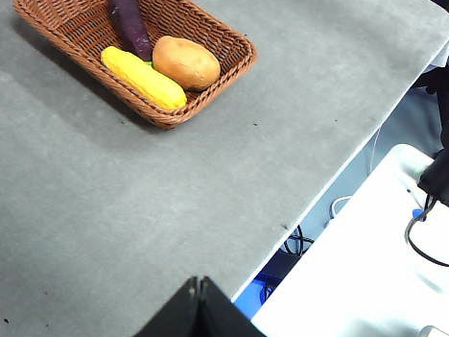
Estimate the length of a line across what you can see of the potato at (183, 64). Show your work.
Actual size ≈ 6.2 cm
Endpoints: (174, 79), (198, 44)
Apparent size = √((198 - 174)² + (79 - 44)²) = 42 px
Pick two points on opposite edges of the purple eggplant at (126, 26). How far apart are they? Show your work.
Actual size ≈ 4.2 cm
Endpoints: (116, 30), (143, 21)
Apparent size = √((143 - 116)² + (30 - 21)²) = 28 px
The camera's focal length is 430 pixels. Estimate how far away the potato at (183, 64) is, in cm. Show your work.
Depth = focal length × actual size / apparent size = 430 × 6.2 / 42 = 63.5 cm
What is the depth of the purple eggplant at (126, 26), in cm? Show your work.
Depth = focal length × actual size / apparent size = 430 × 4.2 / 28 = 64.5 cm
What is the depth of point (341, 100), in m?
0.65
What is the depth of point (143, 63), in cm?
59.3
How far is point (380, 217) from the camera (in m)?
0.55
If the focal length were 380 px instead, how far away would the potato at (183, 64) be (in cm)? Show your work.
Depth = focal length × actual size / apparent size = 380 × 6.2 / 42 = 56.1 cm
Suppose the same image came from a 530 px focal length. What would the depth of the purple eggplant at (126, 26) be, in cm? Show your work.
Depth = focal length × actual size / apparent size = 530 × 4.2 / 28 = 79.5 cm
